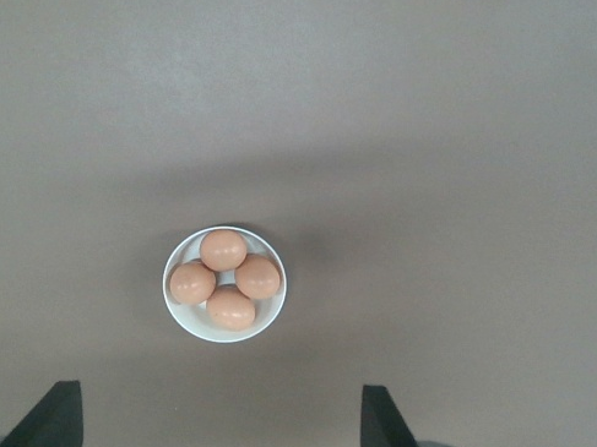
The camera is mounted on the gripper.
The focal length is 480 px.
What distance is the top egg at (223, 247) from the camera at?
454 mm
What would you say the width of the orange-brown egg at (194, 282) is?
43 mm
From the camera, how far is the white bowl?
478 mm
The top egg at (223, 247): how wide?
44 mm
